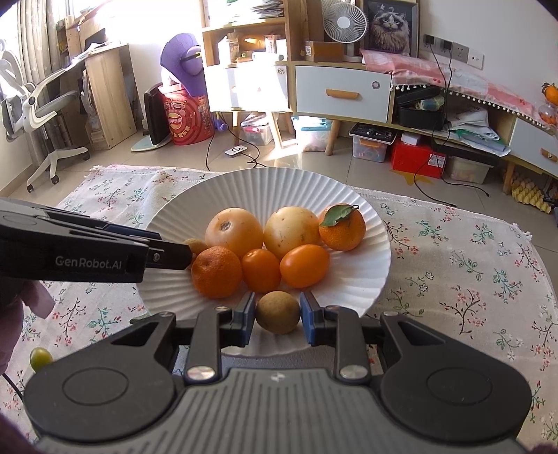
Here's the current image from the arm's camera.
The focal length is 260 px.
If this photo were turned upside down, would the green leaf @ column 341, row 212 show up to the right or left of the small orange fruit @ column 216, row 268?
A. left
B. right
A. left
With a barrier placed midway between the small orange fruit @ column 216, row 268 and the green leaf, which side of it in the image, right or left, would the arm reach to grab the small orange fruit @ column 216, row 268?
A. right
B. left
B. left
